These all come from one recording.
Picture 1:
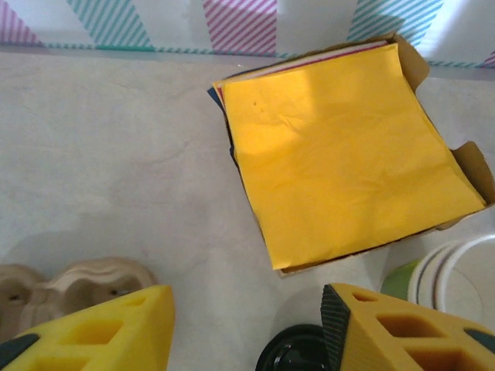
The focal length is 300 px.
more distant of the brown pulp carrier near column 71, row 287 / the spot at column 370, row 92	spot at column 370, row 92
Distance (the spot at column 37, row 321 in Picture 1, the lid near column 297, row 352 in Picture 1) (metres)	0.23
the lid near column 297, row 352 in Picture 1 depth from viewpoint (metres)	0.26
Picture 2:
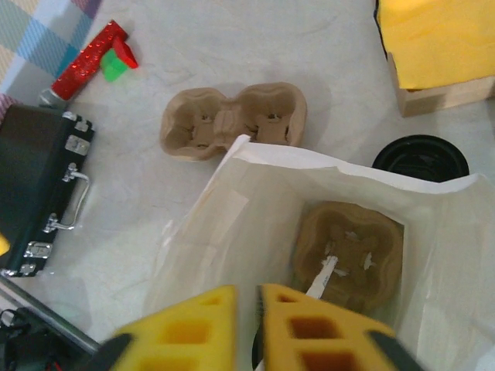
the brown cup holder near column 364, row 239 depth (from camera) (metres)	0.35
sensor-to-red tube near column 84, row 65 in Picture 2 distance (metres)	0.60
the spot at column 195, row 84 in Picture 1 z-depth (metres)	0.40
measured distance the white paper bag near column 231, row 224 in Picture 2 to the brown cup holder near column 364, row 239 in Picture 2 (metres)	0.22
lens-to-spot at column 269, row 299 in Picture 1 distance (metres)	0.31
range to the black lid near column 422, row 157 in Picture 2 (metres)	0.32
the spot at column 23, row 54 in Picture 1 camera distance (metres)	0.43
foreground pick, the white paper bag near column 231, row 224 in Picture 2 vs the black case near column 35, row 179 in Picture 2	white paper bag
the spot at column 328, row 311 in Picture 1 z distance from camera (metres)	0.09
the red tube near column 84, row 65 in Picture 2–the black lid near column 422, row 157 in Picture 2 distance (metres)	0.62
